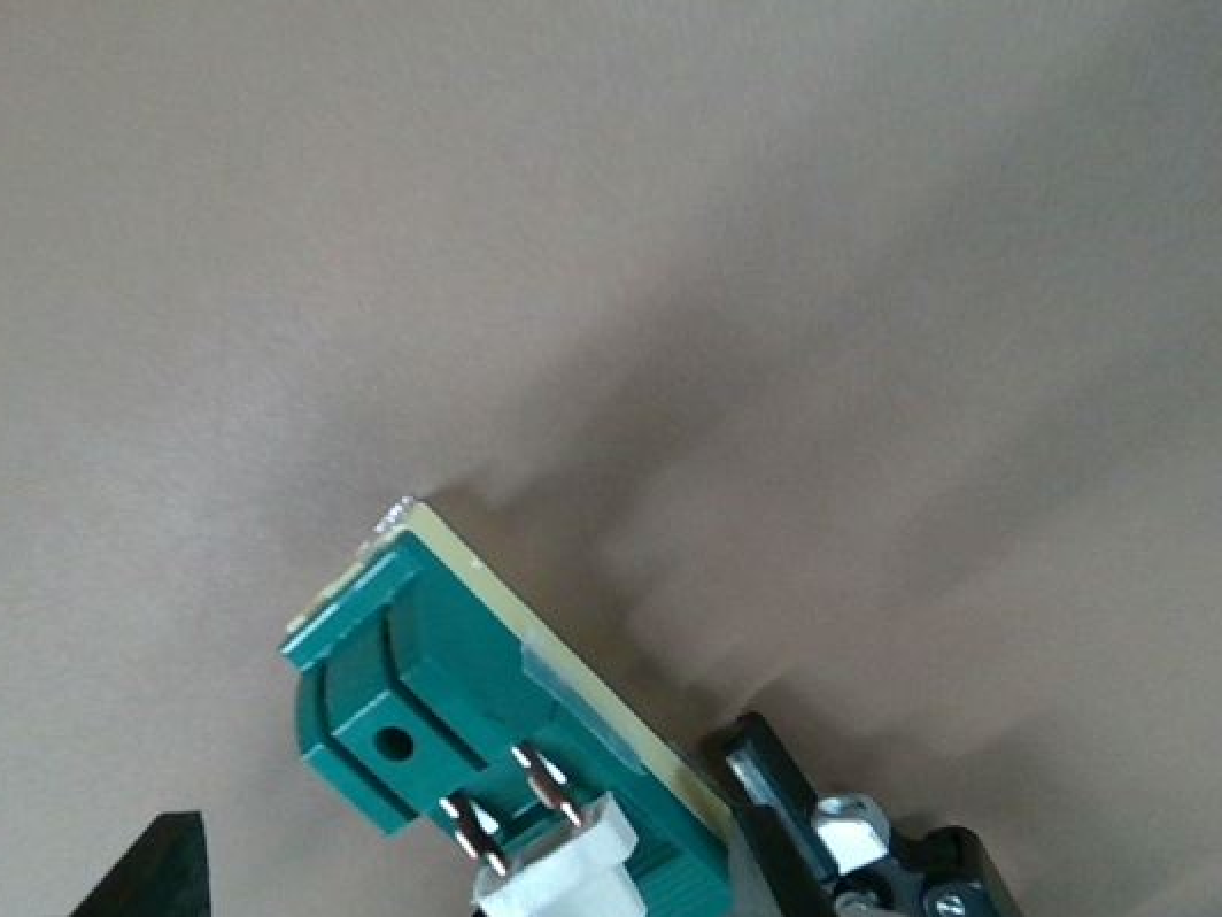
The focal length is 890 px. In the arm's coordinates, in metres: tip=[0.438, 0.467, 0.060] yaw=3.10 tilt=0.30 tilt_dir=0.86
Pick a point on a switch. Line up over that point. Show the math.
Switch: pixel (455, 715)
Spot straight below the gripper: (494, 755)
Error right in the image ≈ -0.007 m
Error up in the image ≈ 0.010 m
Image right, in the arm's axes = (cos(yaw), sin(yaw)) = (cos(3.10), sin(3.10)) = (-0.999, 0.042)
Image up, in the arm's axes = (-sin(yaw), cos(yaw)) = (-0.042, -0.999)
Move = error right · image right + error up · image up = -0.007 · (-0.999, 0.042) + 0.010 · (-0.042, -0.999) = (0.007, -0.010) m
Goal = tip + move = (0.438, 0.467) + (0.007, -0.010) = (0.445, 0.457) m
Distance to move = √(0.007² + (-0.010)²) = 0.012 m
Lined up to begin with (within 0.02 m)? 0.012 < 0.02, so yes
